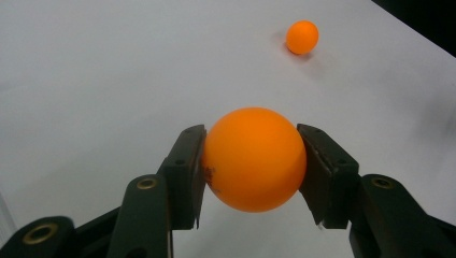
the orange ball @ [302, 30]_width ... 37 mm
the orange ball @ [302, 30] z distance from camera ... 280 mm
